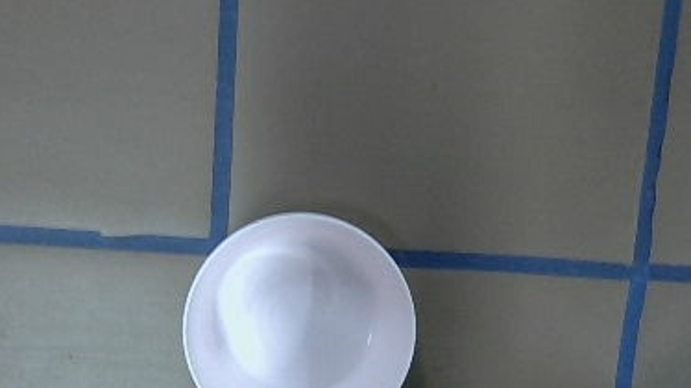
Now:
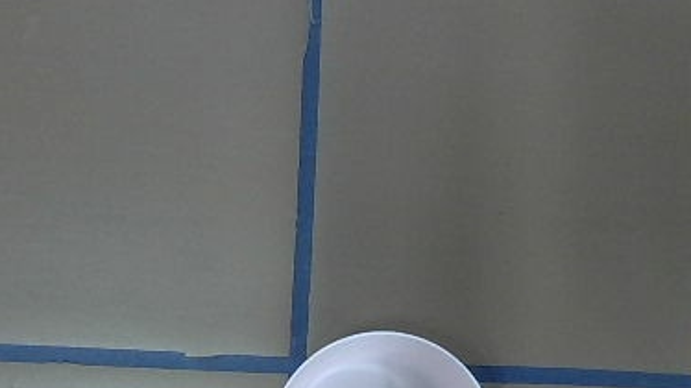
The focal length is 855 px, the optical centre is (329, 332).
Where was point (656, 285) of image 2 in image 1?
[592, 170]
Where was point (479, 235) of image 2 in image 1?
[410, 113]
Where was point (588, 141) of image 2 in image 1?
[529, 13]
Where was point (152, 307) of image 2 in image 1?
[65, 184]
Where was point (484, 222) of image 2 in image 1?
[416, 99]
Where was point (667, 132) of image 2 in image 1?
[613, 4]
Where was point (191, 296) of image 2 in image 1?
[105, 173]
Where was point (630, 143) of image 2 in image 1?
[573, 16]
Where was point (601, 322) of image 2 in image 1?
[533, 207]
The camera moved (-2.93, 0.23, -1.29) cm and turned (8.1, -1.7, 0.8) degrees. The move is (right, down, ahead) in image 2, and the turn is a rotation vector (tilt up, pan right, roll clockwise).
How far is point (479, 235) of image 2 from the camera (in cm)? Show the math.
In image 1: (410, 113)
Lens distortion: small
Corrected for the turn = (410, 113) rotated by (-8.1, 1.7, -0.8) degrees = (431, 236)
Disparity in x = 431 - 479 = -48 px
Pixels from centre = 431 - 329 = 102 px
Depth = (focal length * move right - pixels from centre * move ahead) / disparity = (855 * (-2.93) - 102 * (-1.29)) / (-48) = (-2505.15 - (-131.58)) / (-48) = -2373.57 / (-48) = 49.4 cm
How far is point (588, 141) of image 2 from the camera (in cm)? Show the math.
In image 1: (529, 13)
Lens distortion: small
Corrected for the turn = (529, 13) rotated by (-8.1, 1.7, -0.8) degrees = (544, 140)
Disparity in x = 544 - 588 = -44 px
Pixels from centre = 544 - 329 = 215 px
Depth = (focal length * move right - pixels from centre * move ahead) / disparity = (855 * (-2.93) - 215 * (-1.29)) / (-44) = (-2505.15 - (-277.35)) / (-44) = -2227.8 / (-44) = 50.6 cm
